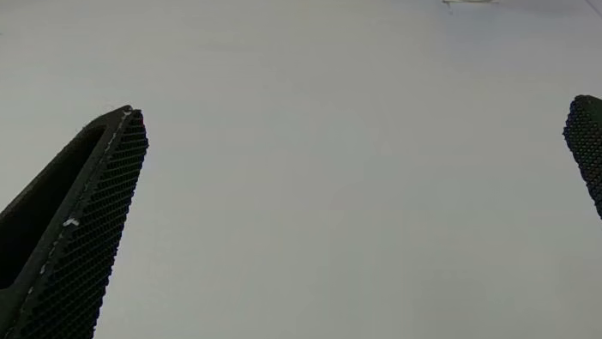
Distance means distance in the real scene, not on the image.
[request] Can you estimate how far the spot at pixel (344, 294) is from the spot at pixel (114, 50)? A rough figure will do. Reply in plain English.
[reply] Close to 0.28 m.
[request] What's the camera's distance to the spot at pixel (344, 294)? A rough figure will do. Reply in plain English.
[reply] Maybe 0.26 m.
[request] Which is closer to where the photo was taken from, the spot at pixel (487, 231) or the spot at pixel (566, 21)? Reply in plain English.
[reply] The spot at pixel (487, 231) is in front.
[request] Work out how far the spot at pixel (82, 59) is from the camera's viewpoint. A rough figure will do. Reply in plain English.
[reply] Somewhere near 0.42 m.
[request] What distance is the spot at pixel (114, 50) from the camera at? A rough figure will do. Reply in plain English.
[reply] Roughly 0.43 m from the viewpoint.
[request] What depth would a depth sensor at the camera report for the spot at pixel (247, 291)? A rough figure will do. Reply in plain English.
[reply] Roughly 0.26 m from the viewpoint.
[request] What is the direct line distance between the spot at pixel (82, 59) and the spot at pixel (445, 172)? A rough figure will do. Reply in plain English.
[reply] Looks like 0.28 m.
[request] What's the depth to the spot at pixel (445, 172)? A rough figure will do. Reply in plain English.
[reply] It's about 0.32 m away.
